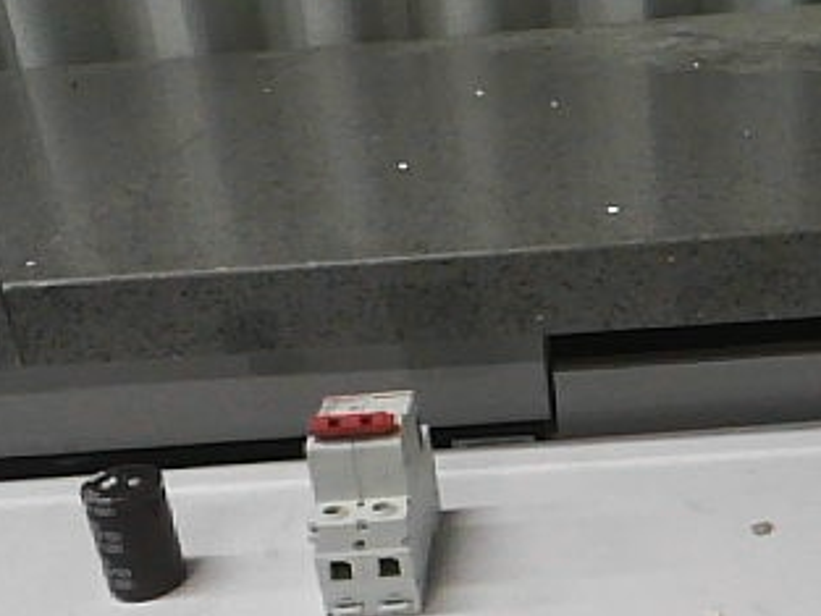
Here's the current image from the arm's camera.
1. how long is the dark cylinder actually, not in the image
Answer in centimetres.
About 5.3 centimetres.
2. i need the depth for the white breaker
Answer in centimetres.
About 46.1 centimetres.
